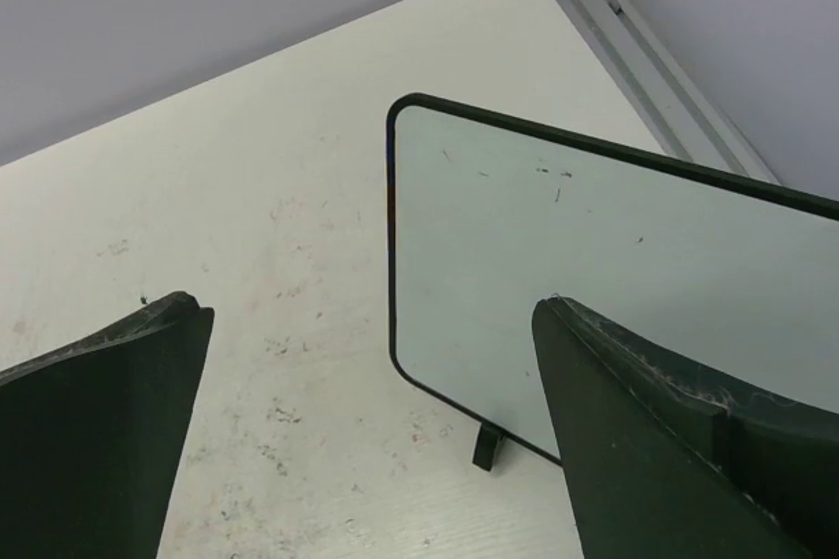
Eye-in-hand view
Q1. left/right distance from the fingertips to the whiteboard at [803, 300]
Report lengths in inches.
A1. right by 6.7 in

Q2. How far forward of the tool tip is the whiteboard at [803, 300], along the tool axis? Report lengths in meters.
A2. roughly 0.046 m

